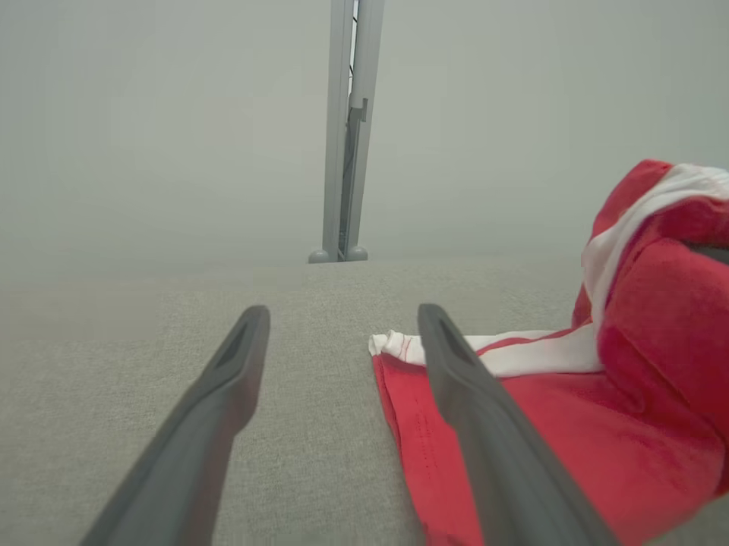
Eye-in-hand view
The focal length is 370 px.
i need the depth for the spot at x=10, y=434 Approx. 19.1 cm.
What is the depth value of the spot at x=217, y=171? Approx. 59.2 cm.
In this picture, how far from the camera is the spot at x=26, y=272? Approx. 58.8 cm.
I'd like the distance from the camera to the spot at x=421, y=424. Approx. 21.6 cm.
